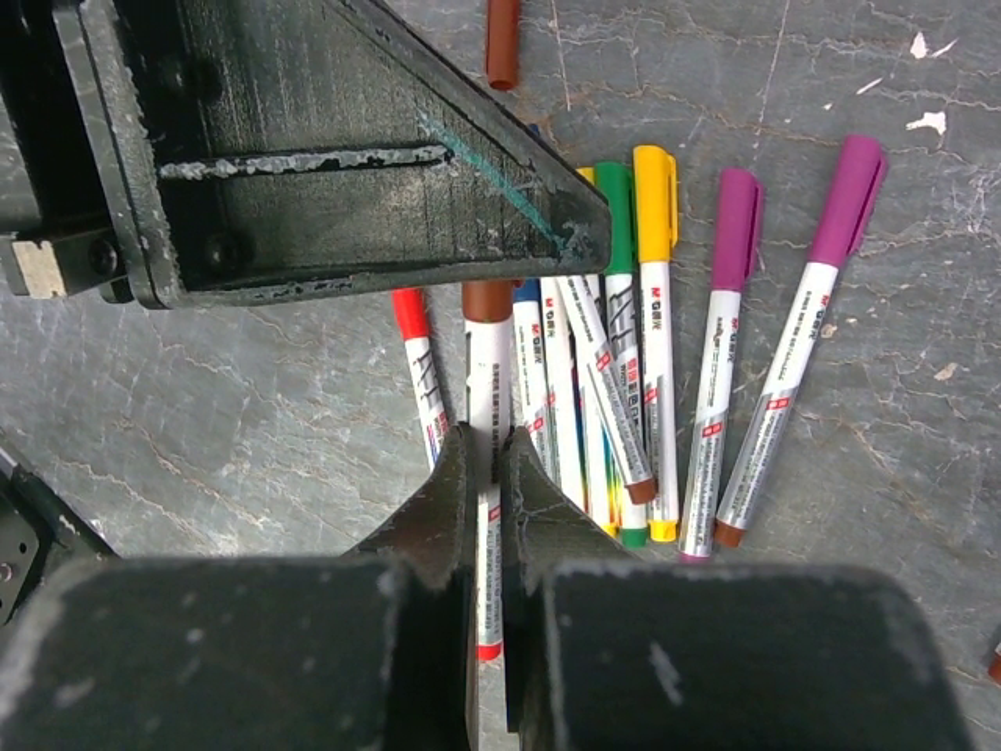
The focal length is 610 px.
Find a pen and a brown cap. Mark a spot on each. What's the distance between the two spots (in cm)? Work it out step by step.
Pen: pixel (861, 172), depth: about 19.2 cm
Brown cap: pixel (488, 301), depth: about 13.2 cm
Gap across the image: about 12.6 cm
Depth gap = 19.2 - 13.2 = 6.0 cm
Distance = sqrt(gap across the image^2 + depth gap^2) = sqrt(12.6^2 + 6.0^2) = 14.0 cm
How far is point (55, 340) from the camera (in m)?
0.347
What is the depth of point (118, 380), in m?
0.327
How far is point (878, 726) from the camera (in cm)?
2.9
